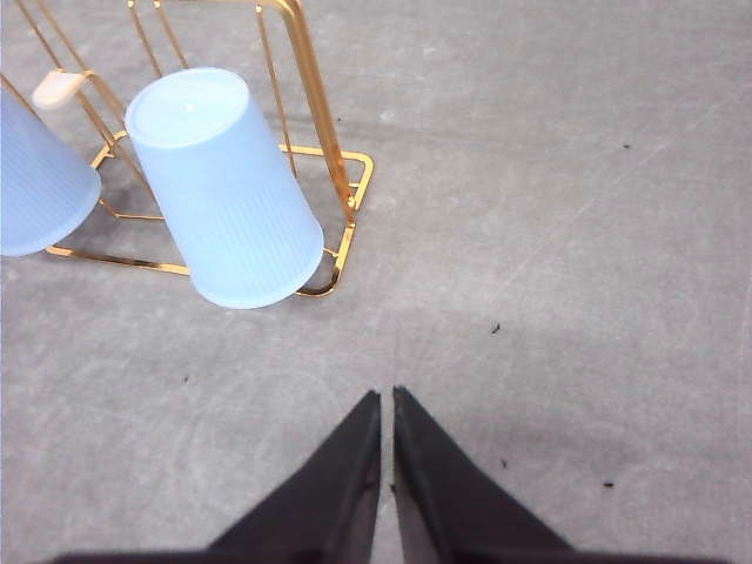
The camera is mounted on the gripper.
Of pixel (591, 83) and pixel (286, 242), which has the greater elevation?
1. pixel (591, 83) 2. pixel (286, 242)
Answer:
2
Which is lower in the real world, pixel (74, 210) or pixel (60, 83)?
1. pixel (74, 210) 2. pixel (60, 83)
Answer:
1
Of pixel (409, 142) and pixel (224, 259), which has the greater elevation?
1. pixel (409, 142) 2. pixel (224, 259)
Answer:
2
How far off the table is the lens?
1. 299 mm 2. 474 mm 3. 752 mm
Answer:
1
